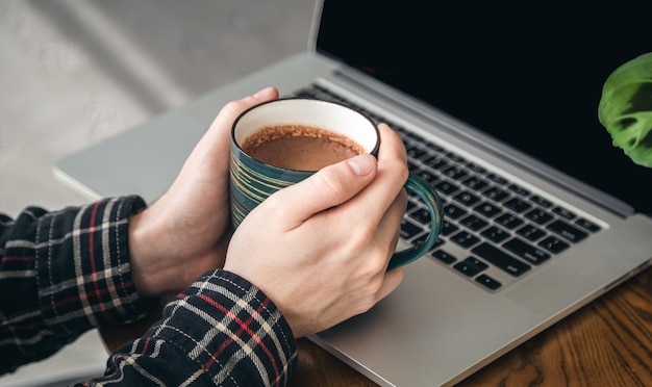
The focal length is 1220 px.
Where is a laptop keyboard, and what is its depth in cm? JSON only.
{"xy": [478, 214], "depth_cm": 82.2}
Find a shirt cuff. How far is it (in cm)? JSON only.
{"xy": [88, 266], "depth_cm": 74.7}
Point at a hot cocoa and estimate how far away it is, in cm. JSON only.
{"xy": [299, 147], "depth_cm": 71.0}
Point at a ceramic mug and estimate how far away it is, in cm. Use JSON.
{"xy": [280, 177], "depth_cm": 65.8}
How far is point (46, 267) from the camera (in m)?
0.746
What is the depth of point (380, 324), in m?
0.724
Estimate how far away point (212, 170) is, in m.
0.730
